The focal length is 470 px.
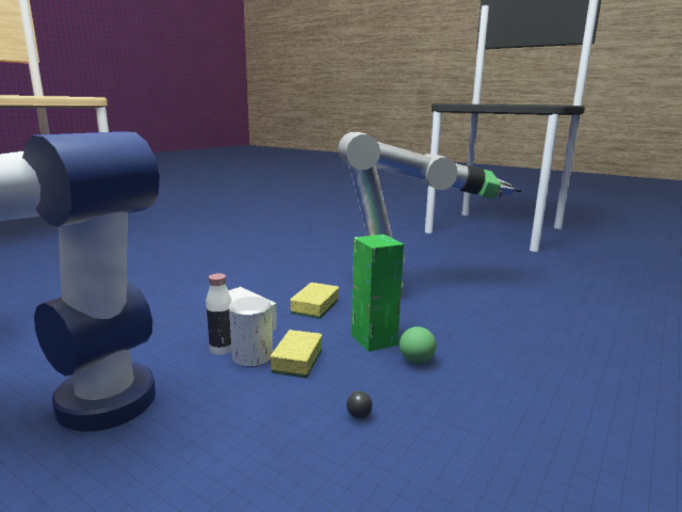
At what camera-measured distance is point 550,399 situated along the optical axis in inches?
30.42

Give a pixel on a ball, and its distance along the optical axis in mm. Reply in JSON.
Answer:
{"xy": [418, 345], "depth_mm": 838}

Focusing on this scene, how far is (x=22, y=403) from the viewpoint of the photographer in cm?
74.0

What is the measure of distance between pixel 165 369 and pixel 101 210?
1.189 feet

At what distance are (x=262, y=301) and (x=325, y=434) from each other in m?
0.276

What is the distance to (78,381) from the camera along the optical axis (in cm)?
68.8

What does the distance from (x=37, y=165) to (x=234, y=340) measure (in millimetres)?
416

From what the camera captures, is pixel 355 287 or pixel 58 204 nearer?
pixel 58 204

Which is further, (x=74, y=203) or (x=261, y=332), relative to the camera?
(x=261, y=332)

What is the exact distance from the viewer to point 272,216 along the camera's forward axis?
1997 millimetres

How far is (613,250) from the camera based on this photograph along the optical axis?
1.594 metres

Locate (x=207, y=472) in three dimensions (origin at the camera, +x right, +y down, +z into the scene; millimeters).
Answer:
(-172, 277, 609)

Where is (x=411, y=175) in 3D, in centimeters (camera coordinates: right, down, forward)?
(16.5, -18.8, 110.8)

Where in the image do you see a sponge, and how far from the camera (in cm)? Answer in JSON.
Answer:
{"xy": [296, 354], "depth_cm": 82.7}

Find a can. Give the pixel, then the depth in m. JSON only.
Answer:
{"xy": [250, 331], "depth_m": 0.826}

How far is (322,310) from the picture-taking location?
41.38 inches

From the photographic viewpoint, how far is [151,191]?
2.056ft

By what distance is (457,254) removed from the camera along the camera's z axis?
4.989 feet

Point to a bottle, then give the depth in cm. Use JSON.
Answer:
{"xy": [218, 315], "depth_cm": 86.9}

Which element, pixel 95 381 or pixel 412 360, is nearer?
pixel 95 381

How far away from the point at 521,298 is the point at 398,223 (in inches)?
31.23
